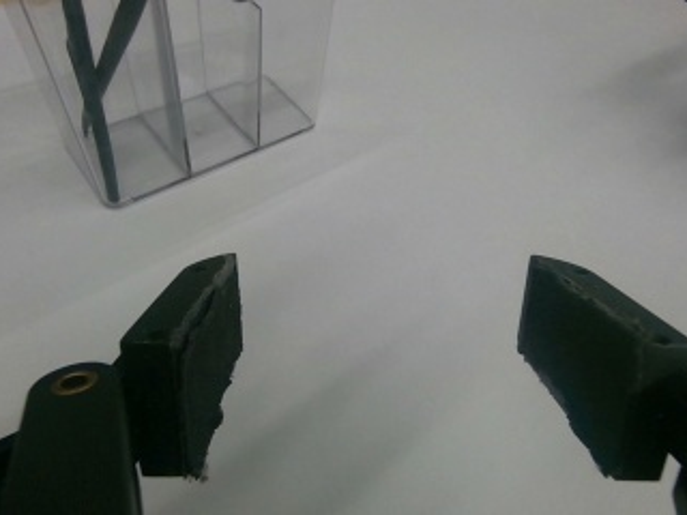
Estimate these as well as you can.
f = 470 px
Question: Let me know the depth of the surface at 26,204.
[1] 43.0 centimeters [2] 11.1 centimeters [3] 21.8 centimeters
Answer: 3

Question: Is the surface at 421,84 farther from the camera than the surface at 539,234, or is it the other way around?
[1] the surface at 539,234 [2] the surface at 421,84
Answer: 2

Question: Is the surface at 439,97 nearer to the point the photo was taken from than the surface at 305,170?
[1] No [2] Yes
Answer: 1

